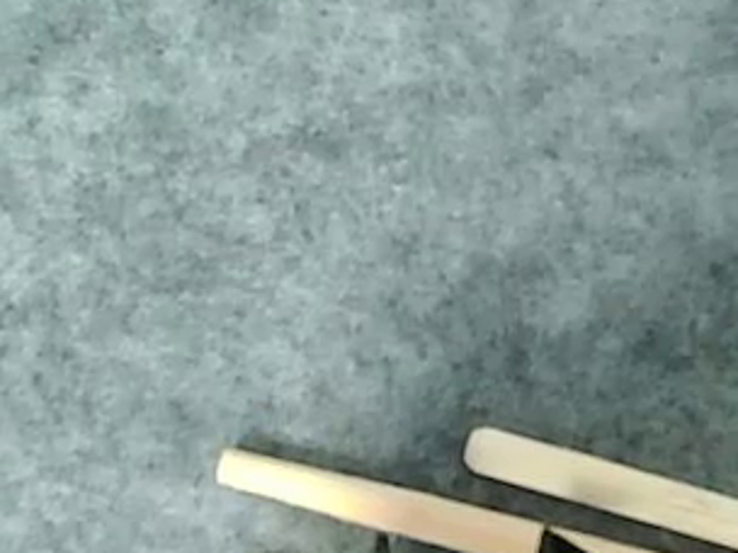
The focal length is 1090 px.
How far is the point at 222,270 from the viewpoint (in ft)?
0.457

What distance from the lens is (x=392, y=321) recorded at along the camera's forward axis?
136 millimetres

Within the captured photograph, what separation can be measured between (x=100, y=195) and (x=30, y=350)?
0.070 ft

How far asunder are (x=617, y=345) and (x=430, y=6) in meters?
0.047

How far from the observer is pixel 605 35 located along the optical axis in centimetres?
13.4

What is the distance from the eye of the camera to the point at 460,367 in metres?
0.135

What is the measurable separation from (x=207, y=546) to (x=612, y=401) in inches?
2.14

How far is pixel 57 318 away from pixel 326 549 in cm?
4.4

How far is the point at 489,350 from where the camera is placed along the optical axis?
0.443ft

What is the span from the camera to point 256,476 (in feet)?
0.445

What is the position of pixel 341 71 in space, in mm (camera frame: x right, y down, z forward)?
(-3, -25, 138)

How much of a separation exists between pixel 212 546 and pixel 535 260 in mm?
54

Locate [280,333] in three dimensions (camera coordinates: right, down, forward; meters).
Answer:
(-0.011, 0.007, 0.138)

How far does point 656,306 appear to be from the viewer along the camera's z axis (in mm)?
133

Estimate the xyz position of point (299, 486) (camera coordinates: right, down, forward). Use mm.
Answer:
(-9, 26, 134)

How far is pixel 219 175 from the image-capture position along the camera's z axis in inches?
5.49

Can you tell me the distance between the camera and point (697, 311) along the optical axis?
0.132 m
